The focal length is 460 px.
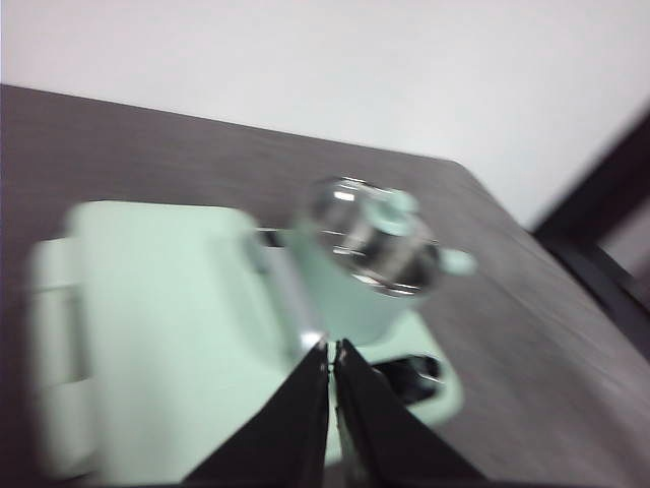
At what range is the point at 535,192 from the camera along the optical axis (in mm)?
1380

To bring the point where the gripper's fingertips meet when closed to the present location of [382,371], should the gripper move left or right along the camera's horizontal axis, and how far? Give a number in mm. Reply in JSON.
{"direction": "right", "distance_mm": 47}

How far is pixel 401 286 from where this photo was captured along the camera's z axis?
41.1cm

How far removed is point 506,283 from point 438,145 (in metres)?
0.387

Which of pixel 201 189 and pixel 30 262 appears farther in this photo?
pixel 201 189

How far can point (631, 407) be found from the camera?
71.3 centimetres

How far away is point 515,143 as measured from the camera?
116.7 cm

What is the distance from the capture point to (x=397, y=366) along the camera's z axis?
459 mm

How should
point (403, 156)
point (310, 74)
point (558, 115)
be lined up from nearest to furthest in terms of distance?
point (310, 74)
point (403, 156)
point (558, 115)

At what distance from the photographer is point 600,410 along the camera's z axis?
671mm

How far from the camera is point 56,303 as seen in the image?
1.088 feet

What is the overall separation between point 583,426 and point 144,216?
2.012ft

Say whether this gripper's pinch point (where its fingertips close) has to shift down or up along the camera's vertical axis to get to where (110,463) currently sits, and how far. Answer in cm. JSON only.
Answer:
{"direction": "down", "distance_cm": 10.0}

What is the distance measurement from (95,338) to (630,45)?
1.253 metres

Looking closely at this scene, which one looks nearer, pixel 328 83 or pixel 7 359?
pixel 7 359

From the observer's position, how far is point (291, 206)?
68.0cm

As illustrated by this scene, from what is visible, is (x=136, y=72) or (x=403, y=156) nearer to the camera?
(x=136, y=72)

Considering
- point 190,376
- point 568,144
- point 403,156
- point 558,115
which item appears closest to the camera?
point 190,376

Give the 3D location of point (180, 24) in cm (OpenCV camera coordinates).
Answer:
(-20.6, -29.8, 62.8)

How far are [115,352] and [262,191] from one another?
0.395 meters

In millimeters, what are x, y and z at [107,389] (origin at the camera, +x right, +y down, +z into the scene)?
(-144, 93, 295)

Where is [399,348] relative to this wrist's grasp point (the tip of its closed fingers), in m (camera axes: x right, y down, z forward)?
(0.069, 0.079, 0.359)

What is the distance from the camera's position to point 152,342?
12.92 inches

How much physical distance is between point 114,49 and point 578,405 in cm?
80.3

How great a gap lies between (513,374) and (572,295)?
0.350m

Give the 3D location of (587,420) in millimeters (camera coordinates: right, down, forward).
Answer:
(352, 243, 640)

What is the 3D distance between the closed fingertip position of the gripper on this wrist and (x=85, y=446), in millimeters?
230
